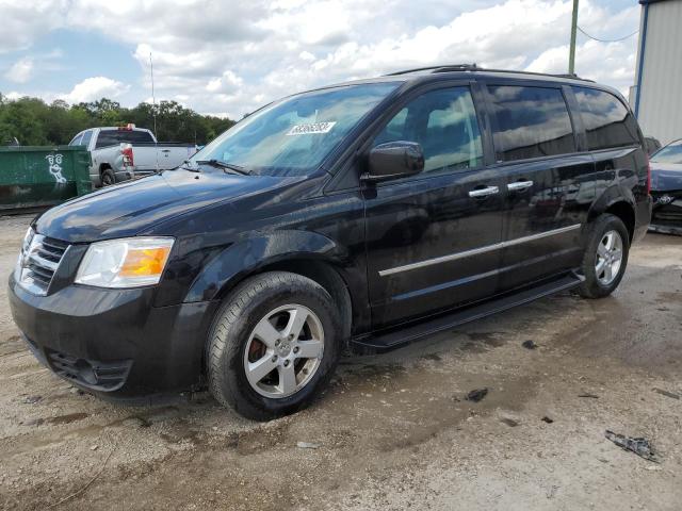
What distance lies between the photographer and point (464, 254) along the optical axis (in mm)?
3697

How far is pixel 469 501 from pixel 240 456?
1.06 meters

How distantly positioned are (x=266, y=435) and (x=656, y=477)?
1776 mm

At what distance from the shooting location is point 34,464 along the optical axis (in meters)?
2.65

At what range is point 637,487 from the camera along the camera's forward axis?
2441 mm

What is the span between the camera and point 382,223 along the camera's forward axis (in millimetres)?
3270

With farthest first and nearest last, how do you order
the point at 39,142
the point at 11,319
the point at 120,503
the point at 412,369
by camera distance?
the point at 39,142, the point at 11,319, the point at 412,369, the point at 120,503

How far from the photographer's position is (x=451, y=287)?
3680 millimetres

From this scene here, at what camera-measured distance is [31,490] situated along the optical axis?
97.0 inches

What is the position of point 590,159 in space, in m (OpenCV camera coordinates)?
(2.00, -0.77, 4.64)

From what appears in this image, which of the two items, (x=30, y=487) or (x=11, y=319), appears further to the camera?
(x=11, y=319)

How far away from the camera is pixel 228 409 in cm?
295

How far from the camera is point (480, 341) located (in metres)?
4.22

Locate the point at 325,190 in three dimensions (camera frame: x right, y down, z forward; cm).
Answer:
(-8, -35, 310)

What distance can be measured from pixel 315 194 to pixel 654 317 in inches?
129

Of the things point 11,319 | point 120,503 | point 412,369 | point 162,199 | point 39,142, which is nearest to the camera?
point 120,503

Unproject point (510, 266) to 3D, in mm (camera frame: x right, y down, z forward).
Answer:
(1192, 78, 4059)

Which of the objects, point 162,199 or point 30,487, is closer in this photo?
point 30,487

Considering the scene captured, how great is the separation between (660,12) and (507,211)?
2080 cm

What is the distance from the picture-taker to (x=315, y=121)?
361cm

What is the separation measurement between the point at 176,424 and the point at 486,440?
5.20 feet

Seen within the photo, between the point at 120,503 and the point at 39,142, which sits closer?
the point at 120,503

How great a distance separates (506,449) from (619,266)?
3.16 meters
